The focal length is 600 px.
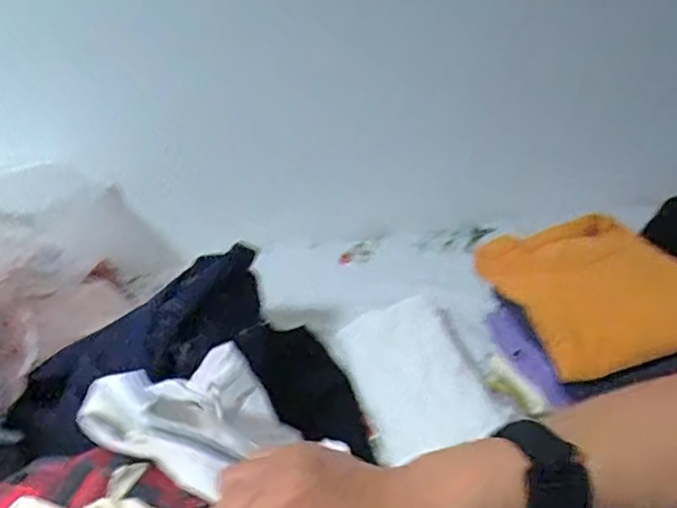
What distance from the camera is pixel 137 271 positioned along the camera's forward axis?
1.056m

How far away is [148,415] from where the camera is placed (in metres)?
0.369

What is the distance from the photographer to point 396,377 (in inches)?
29.09

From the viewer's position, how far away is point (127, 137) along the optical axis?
93.3cm

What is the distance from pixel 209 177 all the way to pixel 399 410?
0.493 m

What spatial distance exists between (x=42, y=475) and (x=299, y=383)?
385mm

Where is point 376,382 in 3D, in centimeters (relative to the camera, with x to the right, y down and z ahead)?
(4.6, 15.6, 73.5)

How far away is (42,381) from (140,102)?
42.2cm

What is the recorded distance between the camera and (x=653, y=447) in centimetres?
33.0

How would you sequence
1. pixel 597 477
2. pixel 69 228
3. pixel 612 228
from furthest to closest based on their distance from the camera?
1. pixel 69 228
2. pixel 612 228
3. pixel 597 477

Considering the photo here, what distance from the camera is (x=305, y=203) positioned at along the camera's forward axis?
3.279 feet

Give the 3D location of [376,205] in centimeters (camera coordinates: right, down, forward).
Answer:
(6.2, -7.9, 99.7)

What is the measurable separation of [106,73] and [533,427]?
751 mm

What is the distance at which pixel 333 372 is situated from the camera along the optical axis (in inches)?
32.07

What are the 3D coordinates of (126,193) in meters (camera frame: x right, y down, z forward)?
(-0.358, -0.103, 1.023)

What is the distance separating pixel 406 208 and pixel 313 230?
169 millimetres

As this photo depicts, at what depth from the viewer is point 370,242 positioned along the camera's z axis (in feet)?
3.576

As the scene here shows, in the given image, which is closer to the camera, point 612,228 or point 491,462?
point 491,462

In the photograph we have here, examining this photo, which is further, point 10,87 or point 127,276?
point 127,276

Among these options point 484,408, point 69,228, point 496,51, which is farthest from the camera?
point 69,228

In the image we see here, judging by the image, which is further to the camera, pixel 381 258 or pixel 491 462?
pixel 381 258

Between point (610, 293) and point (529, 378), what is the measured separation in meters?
0.141

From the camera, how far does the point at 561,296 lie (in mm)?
721
